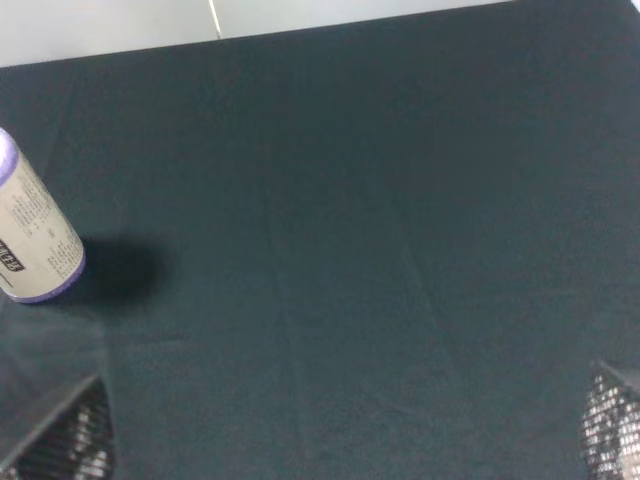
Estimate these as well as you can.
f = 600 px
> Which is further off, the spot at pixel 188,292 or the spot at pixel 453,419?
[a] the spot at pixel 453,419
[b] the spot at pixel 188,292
b
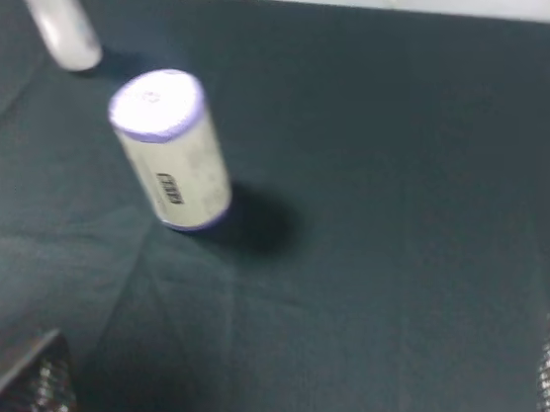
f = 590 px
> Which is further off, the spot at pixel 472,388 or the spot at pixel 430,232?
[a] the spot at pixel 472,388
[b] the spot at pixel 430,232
b
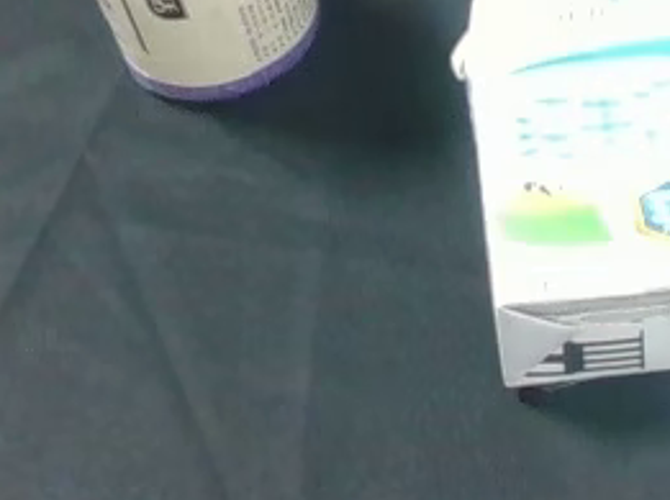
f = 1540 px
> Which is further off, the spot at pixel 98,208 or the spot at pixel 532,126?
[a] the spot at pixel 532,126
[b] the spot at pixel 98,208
b
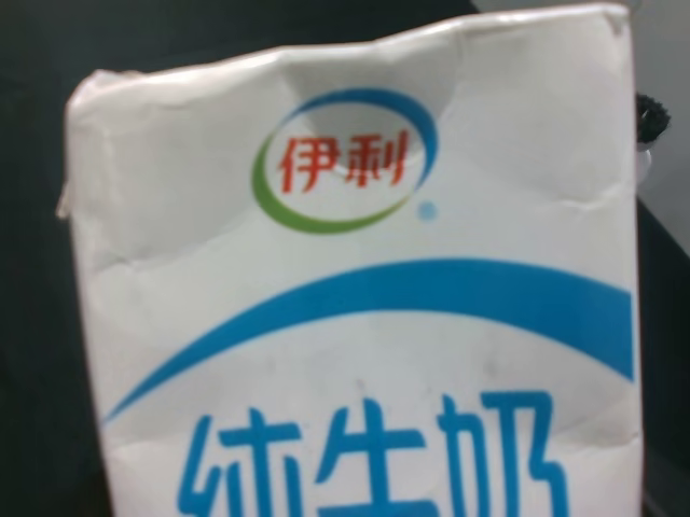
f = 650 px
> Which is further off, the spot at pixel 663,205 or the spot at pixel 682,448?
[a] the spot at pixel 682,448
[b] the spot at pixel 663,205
b
